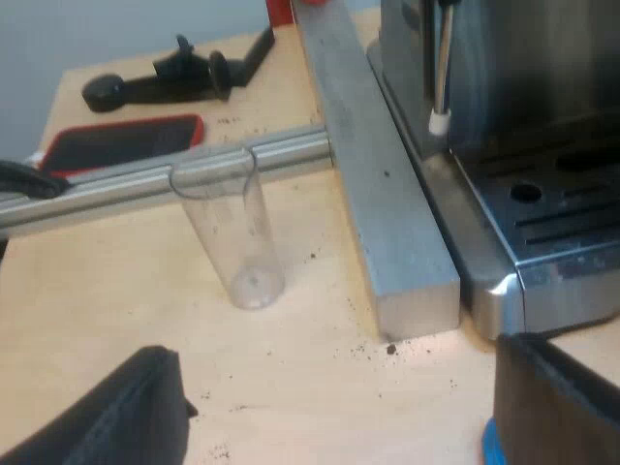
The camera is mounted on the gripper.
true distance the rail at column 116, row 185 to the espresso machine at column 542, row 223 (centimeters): 33.3
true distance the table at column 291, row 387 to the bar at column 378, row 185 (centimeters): 14.9
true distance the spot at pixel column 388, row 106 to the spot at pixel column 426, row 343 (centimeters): 20.8
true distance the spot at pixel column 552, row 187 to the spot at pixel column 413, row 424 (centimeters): 17.2
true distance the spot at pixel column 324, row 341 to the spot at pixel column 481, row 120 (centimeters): 18.4
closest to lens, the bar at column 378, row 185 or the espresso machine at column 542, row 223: espresso machine
